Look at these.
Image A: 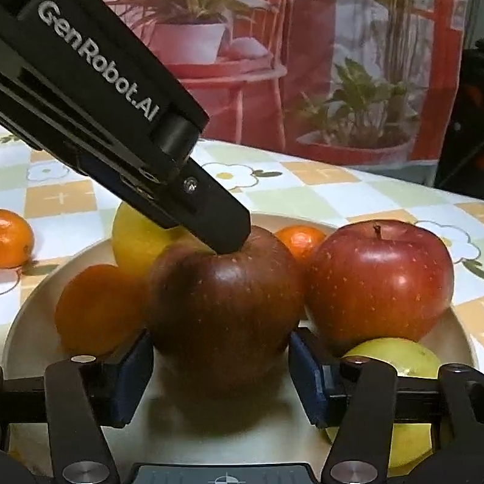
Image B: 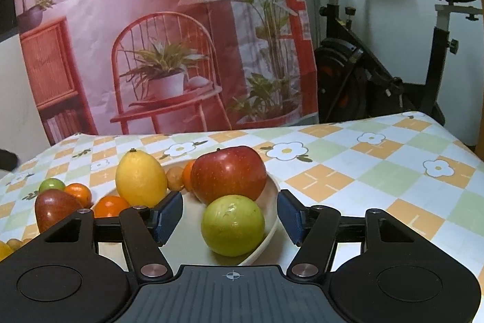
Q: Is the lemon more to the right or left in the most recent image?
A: left
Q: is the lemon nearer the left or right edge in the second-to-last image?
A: left
